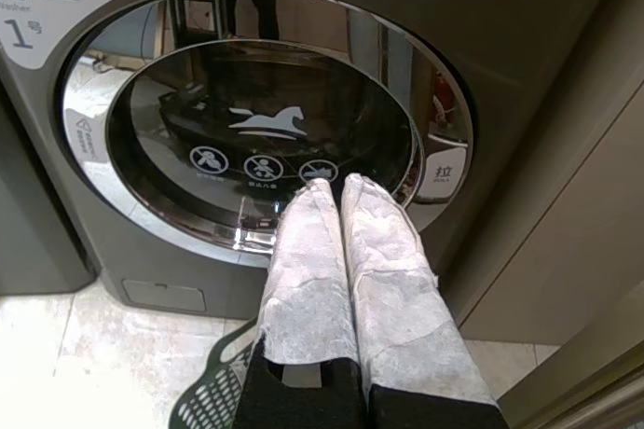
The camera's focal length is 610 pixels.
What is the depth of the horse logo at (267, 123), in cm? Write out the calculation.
Actual size: about 7.5 cm
Endpoints: (234, 123), (294, 123)
Size in the image = 294 - 234 = 60 px
Depth = focal length * actual size / size in the image = 610 * 7.5 / 60 = 76.2 cm
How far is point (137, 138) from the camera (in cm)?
78.6
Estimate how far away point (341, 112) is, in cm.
72.2
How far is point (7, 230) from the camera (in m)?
1.06
